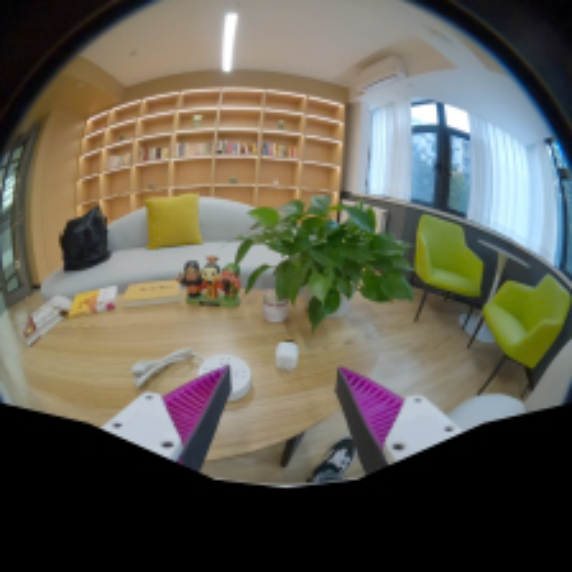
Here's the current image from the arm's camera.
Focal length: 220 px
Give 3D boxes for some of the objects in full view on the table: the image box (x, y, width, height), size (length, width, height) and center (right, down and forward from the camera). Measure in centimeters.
white cube: [276, 342, 23, 28], [4.4, 3.0, 5.6], [0.1, 14.8, 43.5] cm

